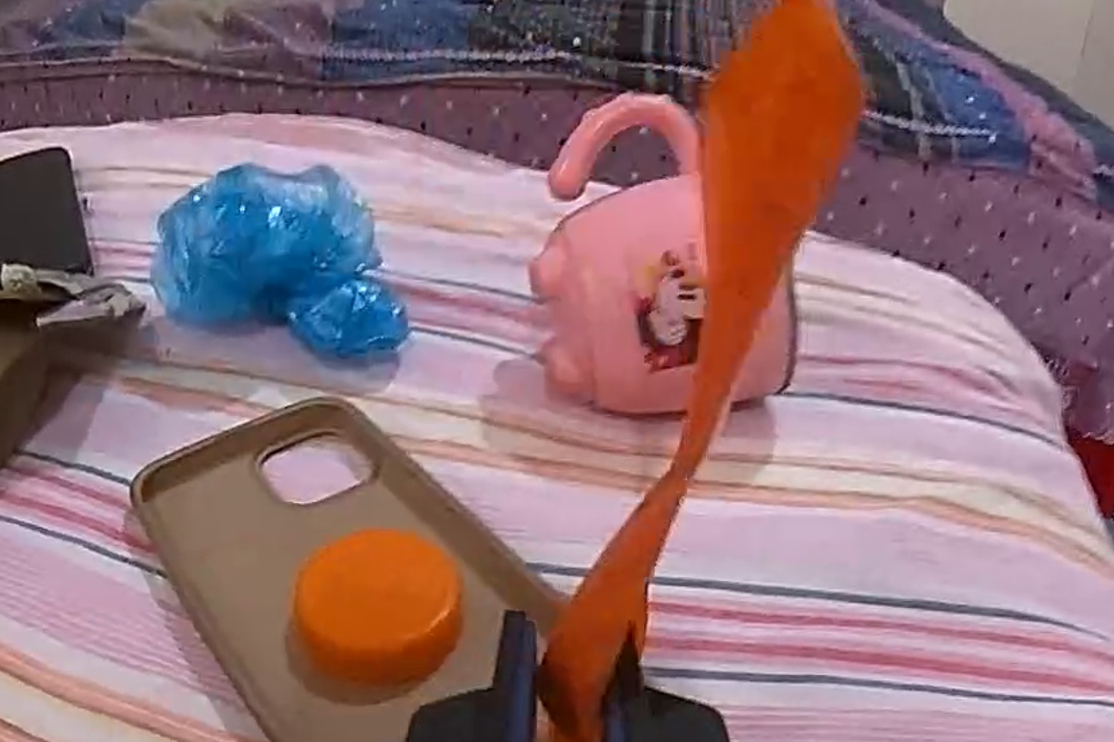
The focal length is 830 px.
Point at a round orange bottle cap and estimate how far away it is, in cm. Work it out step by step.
Position in the image: (379, 611)
Edge pixels: (289, 615), (465, 615)
Apparent span = 465 - 289 = 176 px
Real span ~ 4.1 cm
Depth = focal length * real span / apparent span = 830 * 4.1 / 176 = 19.3 cm
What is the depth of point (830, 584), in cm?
21.0
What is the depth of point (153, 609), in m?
0.19
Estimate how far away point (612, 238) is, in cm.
24.6
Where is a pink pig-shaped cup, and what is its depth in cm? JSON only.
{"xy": [667, 302], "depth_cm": 23.9}
